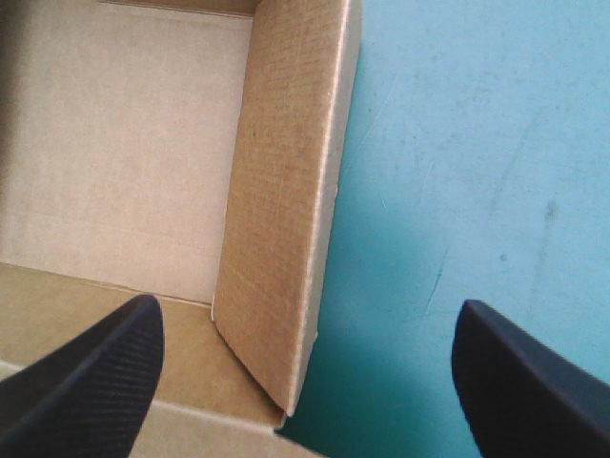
what correction lines the end effector up with the box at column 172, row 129? horizontal and vertical
In centimeters, please.

left by 8.5 centimetres, up by 1.3 centimetres

how far forward must the claw go to be level with the box
In centimeters, please.

19.5 centimetres

